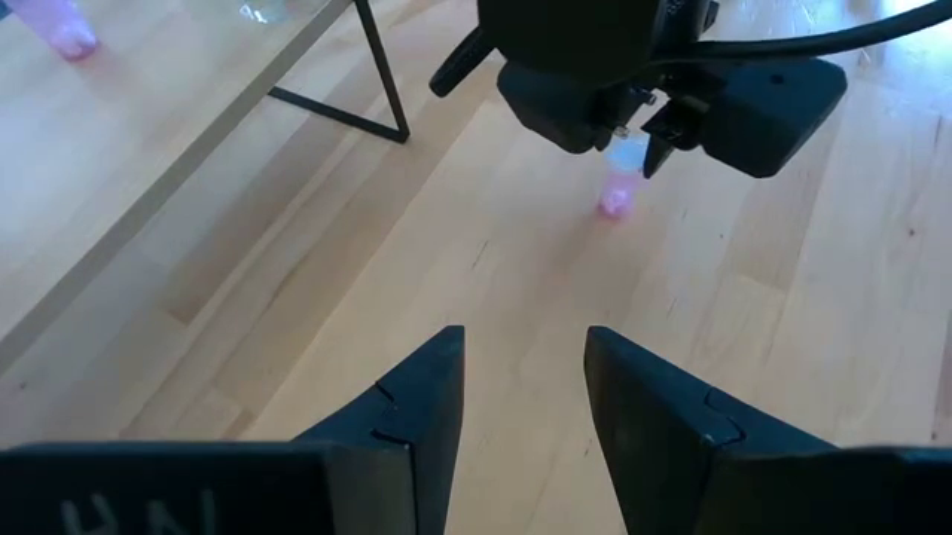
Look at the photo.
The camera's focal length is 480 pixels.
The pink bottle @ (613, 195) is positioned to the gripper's right.
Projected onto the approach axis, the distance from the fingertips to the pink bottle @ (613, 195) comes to 28.2 cm.
